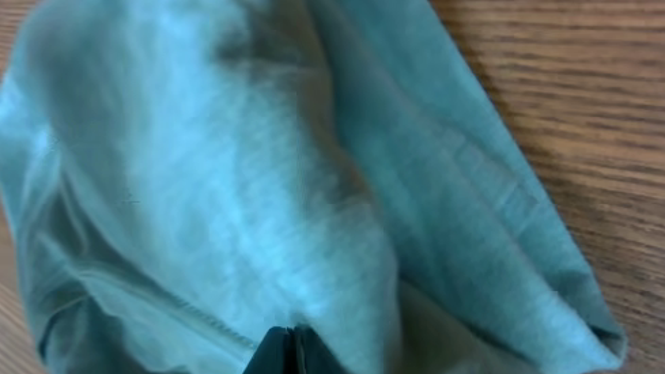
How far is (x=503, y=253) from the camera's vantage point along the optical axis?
0.114 metres

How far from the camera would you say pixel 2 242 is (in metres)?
0.245

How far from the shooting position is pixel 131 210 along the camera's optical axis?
0.465ft

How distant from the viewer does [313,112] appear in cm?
11.6

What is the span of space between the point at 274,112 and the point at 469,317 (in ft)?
0.241

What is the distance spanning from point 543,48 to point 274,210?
0.076m

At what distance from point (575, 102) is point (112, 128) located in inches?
5.49

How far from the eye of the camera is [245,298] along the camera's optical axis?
0.120 metres

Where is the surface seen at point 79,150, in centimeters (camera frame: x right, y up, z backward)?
(-9.0, 1.3, -15.0)

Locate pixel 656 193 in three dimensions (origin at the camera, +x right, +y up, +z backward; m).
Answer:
(0.072, -0.001, -0.105)

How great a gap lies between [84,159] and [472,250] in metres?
0.131

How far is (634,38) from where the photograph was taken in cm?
10.2

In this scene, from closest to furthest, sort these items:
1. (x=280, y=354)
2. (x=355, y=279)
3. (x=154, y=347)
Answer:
1. (x=280, y=354)
2. (x=355, y=279)
3. (x=154, y=347)

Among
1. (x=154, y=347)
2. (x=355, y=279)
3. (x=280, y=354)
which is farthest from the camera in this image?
(x=154, y=347)

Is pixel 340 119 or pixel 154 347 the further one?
pixel 154 347

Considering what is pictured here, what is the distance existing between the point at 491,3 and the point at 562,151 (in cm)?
4.0

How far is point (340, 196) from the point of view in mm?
111

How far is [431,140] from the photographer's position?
0.117m

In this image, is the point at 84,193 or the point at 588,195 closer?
the point at 588,195

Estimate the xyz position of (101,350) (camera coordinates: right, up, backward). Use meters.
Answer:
(-0.084, -0.059, -0.152)

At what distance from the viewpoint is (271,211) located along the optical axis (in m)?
0.112

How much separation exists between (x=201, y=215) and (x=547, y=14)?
102 mm
